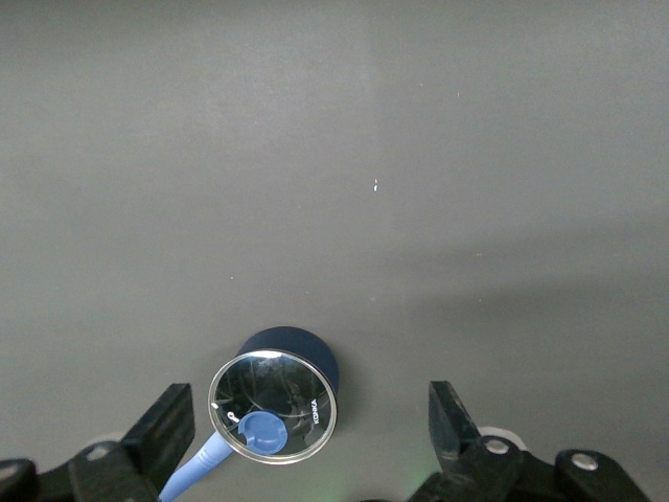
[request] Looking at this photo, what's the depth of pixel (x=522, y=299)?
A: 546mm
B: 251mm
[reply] A: 546mm
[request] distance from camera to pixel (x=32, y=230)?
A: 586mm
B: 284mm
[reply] A: 586mm
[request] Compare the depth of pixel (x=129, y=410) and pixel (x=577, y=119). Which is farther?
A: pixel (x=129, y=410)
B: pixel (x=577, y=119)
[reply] A: pixel (x=129, y=410)
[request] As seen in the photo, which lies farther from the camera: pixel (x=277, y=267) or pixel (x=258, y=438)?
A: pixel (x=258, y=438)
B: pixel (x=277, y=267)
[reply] B: pixel (x=277, y=267)
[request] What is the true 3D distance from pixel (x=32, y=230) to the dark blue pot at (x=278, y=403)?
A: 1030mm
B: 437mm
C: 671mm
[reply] B: 437mm
